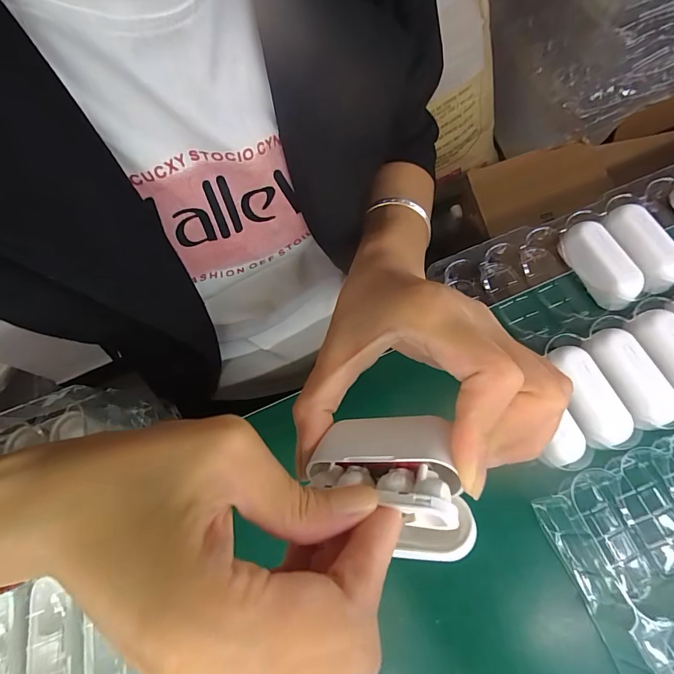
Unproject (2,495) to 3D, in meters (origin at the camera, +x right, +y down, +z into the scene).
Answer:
(-0.104, 0.049, 0.122)

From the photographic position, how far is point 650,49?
2.080ft

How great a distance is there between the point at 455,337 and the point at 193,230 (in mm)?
173

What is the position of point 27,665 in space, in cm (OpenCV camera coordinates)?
(-15.5, 16.5, 19.7)

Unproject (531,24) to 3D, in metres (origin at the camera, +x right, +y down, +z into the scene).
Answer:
(0.373, -0.599, 0.753)

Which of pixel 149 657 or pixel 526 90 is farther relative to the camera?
pixel 526 90

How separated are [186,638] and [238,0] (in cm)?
22.7

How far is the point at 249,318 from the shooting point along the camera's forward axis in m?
0.33

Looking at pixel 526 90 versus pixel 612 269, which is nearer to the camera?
pixel 612 269

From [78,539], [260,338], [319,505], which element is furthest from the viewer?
[260,338]

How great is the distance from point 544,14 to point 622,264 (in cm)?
75.6

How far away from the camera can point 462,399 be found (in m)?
0.14

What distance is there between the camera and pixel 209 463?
11.8cm

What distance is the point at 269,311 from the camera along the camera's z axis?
337 mm

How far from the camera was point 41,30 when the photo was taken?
146 mm

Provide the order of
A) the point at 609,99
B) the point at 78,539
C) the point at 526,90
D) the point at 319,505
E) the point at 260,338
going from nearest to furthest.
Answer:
1. the point at 78,539
2. the point at 319,505
3. the point at 260,338
4. the point at 609,99
5. the point at 526,90

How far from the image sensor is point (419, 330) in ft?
0.51

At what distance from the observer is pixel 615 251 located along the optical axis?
26.0cm

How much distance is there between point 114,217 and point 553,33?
89.8cm

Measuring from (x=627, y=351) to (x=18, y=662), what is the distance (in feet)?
1.22

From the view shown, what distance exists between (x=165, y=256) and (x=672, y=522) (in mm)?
329

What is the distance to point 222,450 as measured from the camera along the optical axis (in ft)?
0.40

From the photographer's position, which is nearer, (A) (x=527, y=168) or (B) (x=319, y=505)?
(B) (x=319, y=505)
